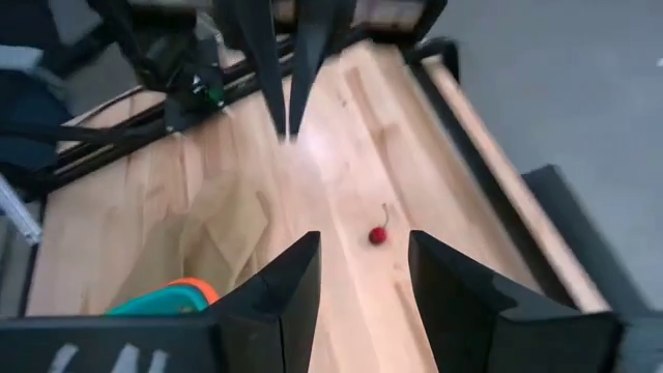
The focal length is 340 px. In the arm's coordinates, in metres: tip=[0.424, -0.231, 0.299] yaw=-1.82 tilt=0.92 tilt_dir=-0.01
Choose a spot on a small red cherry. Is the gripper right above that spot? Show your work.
Small red cherry: pixel (378, 235)
Where the gripper would land: (428, 338)
Offset right in the picture: about -0.044 m
Offset up in the picture: about 0.118 m
Picture right, in the arm's axes = (cos(yaw), sin(yaw)) = (cos(-1.82), sin(-1.82)) = (-0.247, -0.969)
Picture up, in the arm's axes = (-sin(yaw), cos(yaw)) = (0.969, -0.247)
Move = offset right * picture right + offset up * picture up = -0.044 * (-0.247, -0.969) + 0.118 * (0.969, -0.247) = (0.125, 0.013) m
Target = tip + move = (0.424, -0.231) + (0.125, 0.013) = (0.549, -0.218) m
Distance to move = sqrt(0.125^2 + 0.013^2) = 0.126 m
Lined up (within 0.02 m)? 0.126 >= 0.02, so no
